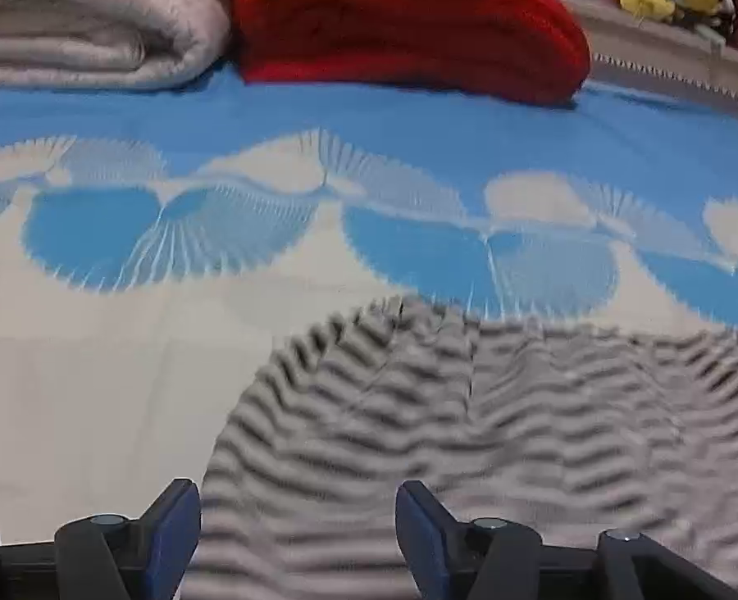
From the camera, how far is the surface at (598, 210) (cm)?
roughly 65.4 centimetres

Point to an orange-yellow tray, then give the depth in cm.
orange-yellow tray not found

Work out which of the surface at (79, 437) and the surface at (340, 225) is closer to the camera.
the surface at (79, 437)

